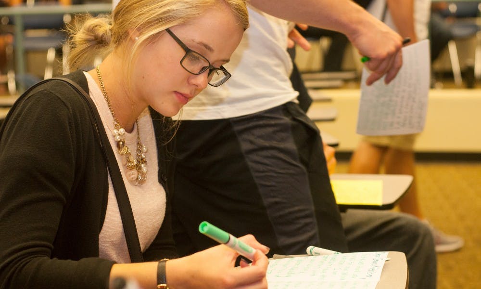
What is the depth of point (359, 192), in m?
3.129
